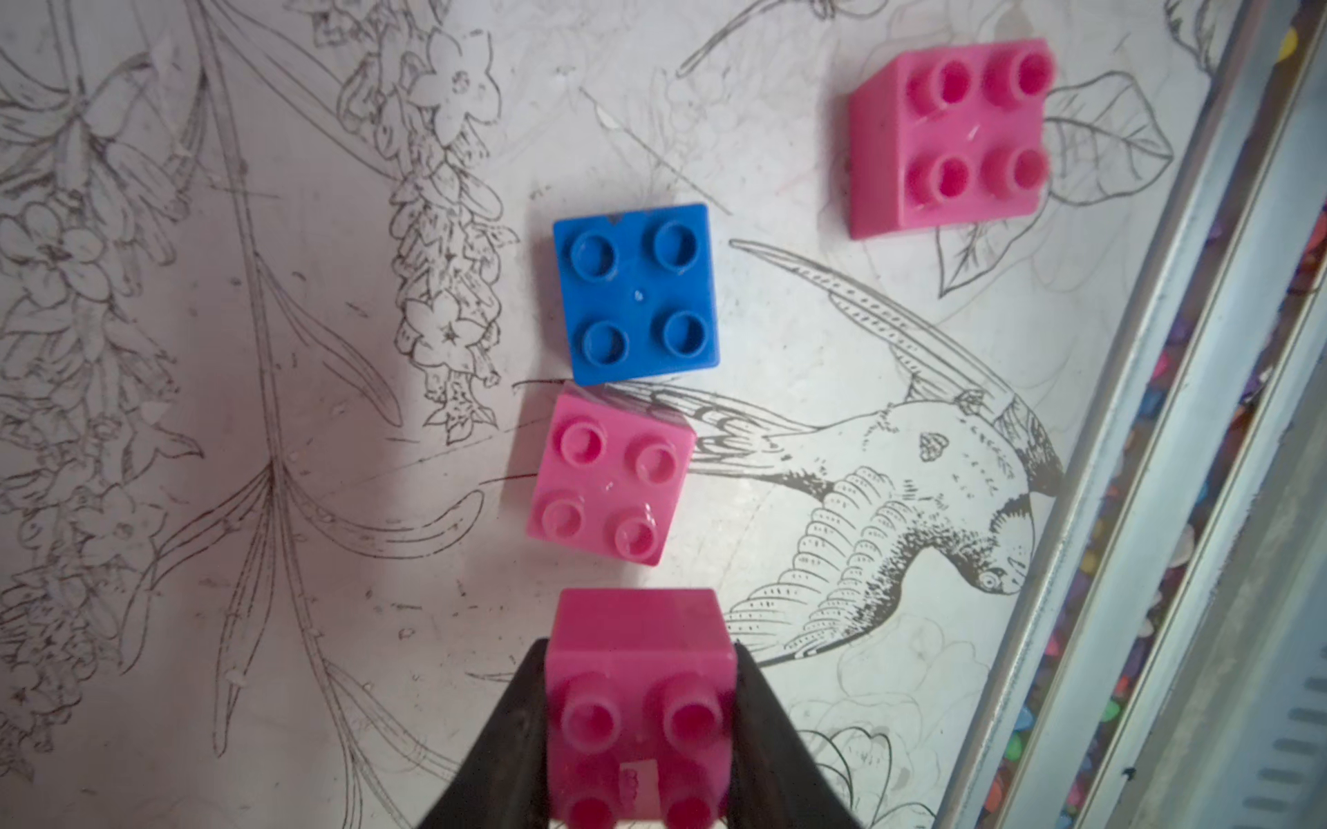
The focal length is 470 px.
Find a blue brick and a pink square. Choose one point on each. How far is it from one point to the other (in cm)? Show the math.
Blue brick: at (633, 260), depth ≈ 9.5 cm
Pink square: at (615, 461), depth ≈ 10.3 cm
Offset in the image plane ≈ 3.9 cm
Depth offset = 10.3 − 9.5 = 0.8 cm
Distance = √(offset in the image plane² + depth offset²) = √(3.9² + 0.8²) = 4.0 cm
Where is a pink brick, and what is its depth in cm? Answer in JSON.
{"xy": [951, 162], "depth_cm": 9.3}
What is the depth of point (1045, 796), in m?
0.16
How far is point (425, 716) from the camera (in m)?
0.13
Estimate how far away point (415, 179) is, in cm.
10.6
